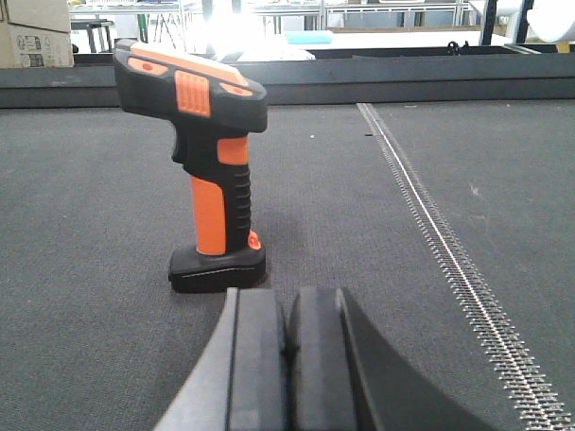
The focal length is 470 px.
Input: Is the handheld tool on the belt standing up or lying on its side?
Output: It's standing upright on its base.
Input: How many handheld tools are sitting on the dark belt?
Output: Just one
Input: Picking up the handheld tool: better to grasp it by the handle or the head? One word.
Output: Handle
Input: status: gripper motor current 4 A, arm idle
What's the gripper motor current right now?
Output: The gripper motor current is 4 A.
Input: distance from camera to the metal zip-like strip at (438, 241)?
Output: about 0.434 meters
